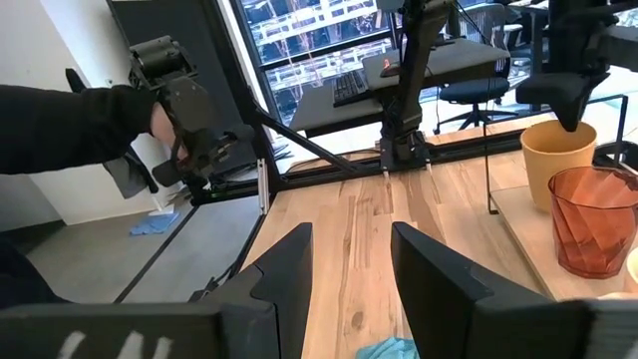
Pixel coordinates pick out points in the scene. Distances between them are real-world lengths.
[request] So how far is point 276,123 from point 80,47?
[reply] 2.75 m
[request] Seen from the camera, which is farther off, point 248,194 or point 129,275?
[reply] point 129,275
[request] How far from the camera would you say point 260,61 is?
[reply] 4.12 m
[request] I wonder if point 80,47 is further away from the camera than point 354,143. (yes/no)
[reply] yes
